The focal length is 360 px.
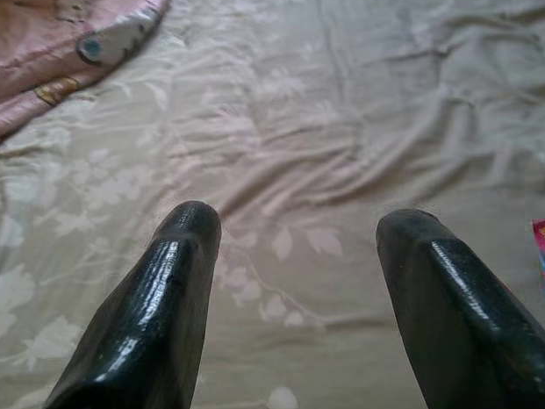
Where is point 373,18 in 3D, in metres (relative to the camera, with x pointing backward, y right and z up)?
(-0.633, 0.183, 0.338)

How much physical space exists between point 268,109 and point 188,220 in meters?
0.454

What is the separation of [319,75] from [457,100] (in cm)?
20.4

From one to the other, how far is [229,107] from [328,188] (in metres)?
0.231

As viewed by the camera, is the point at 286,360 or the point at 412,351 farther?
the point at 286,360

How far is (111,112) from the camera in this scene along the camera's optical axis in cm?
58.6

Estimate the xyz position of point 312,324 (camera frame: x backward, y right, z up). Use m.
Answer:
(-0.305, 0.034, -0.104)

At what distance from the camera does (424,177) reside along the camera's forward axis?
38.4 cm

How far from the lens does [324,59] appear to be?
578 millimetres

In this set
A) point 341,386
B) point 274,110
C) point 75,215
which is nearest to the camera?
point 341,386

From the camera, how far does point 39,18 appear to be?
0.875m

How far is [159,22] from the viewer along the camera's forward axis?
77.8 cm

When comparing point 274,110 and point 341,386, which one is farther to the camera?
point 274,110

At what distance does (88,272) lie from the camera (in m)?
0.382

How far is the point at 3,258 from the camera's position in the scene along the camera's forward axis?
0.413m

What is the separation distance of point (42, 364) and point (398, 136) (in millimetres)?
449

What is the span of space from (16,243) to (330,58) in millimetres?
521

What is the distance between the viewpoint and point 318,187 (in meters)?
0.402

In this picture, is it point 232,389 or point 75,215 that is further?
point 75,215

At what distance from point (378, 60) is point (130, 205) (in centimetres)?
42.8

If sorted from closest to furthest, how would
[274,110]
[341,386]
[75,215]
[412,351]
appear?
[412,351], [341,386], [75,215], [274,110]

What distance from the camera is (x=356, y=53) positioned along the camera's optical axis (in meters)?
0.572

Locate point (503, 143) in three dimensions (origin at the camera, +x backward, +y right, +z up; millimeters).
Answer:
(-394, 261, 69)
